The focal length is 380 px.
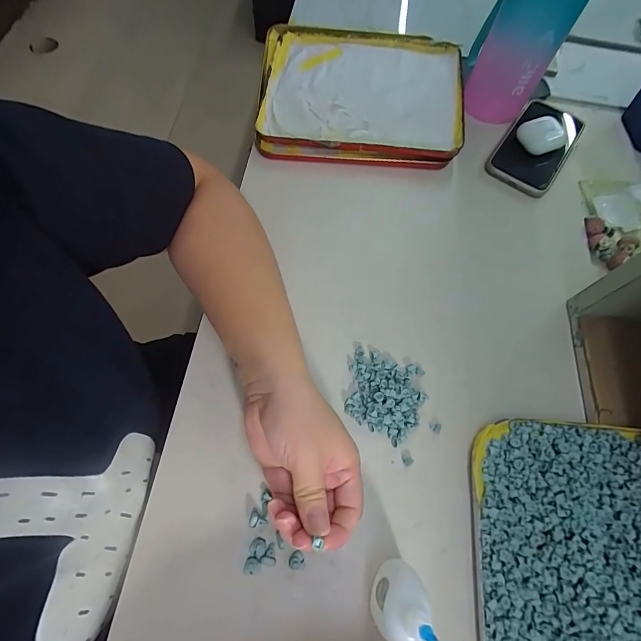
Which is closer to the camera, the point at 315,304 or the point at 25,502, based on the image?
the point at 25,502

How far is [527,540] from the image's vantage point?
0.29 meters

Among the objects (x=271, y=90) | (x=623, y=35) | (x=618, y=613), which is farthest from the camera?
(x=623, y=35)

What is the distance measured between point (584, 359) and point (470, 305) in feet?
0.52

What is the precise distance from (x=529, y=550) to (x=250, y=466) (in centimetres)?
22.7

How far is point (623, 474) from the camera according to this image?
1.011 ft

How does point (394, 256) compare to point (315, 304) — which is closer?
point (394, 256)

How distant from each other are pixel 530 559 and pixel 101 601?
314mm

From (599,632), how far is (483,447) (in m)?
0.13

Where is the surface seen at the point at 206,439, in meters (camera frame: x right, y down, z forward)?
(-0.099, 0.103, 0.327)

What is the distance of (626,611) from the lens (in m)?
0.26

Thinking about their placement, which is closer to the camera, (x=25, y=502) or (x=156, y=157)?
(x=25, y=502)

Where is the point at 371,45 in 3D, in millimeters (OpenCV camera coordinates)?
(74, -400, 546)

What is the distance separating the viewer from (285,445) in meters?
0.25

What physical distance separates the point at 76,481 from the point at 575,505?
14.14 inches

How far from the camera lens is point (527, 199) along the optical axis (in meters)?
0.46

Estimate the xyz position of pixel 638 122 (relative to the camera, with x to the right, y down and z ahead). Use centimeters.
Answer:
(42.5, -26.5, 50.2)

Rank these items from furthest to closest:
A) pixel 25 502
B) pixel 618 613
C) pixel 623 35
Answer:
pixel 623 35 > pixel 618 613 > pixel 25 502

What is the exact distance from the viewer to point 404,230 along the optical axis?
0.49 meters

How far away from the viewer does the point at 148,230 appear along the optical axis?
1.129 feet

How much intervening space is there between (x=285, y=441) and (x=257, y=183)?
34.1 centimetres

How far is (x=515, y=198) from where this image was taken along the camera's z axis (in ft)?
1.50

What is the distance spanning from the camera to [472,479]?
31.5 centimetres
